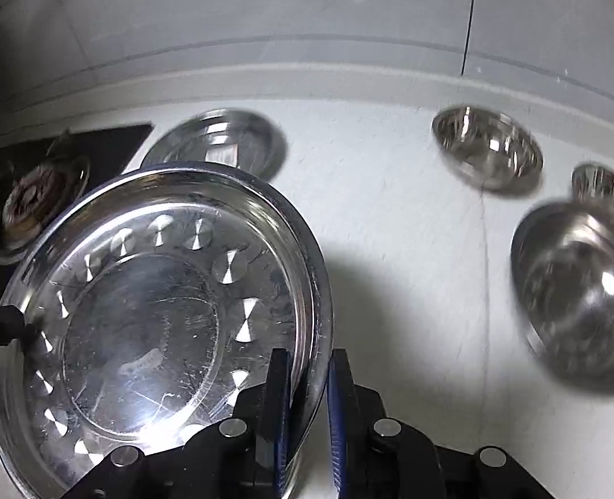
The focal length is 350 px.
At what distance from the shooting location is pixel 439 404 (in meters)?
0.223

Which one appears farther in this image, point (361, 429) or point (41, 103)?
point (41, 103)

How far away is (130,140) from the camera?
0.448m

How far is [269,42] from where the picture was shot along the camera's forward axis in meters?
0.409

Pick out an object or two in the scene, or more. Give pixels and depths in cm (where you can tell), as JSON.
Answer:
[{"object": "small shiny steel bowl", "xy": [488, 154], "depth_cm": 34.1}, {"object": "smaller steel bowl", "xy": [613, 197]}, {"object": "wide steel bowl", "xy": [591, 302], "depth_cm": 24.4}]

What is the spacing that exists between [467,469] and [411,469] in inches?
0.63

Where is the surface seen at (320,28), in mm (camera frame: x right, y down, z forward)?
(17, -280, 380)

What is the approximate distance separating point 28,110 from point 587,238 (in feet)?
3.196

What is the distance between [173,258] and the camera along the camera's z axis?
0.164m

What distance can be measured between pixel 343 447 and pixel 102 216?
0.182 m

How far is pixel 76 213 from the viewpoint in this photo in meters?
0.172

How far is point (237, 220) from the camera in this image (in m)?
0.158

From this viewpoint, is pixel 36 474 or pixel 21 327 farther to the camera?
pixel 21 327

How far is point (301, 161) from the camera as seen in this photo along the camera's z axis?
37.9 cm

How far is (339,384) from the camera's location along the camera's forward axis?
94 millimetres

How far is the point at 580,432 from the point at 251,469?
280 mm

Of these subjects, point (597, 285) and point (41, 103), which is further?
point (41, 103)

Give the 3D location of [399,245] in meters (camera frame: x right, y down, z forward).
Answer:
(0.083, -0.004, 0.304)
